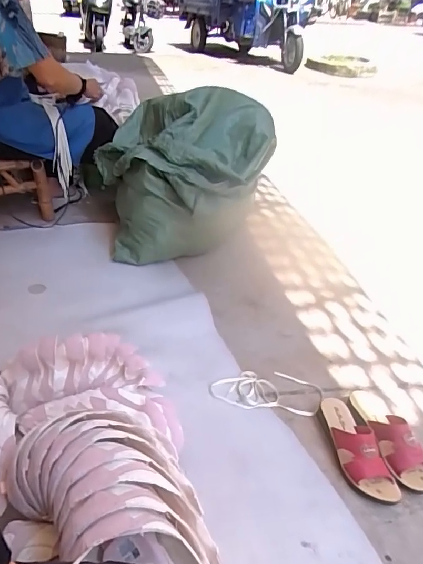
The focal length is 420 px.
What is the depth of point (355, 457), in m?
0.81
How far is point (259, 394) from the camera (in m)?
0.97
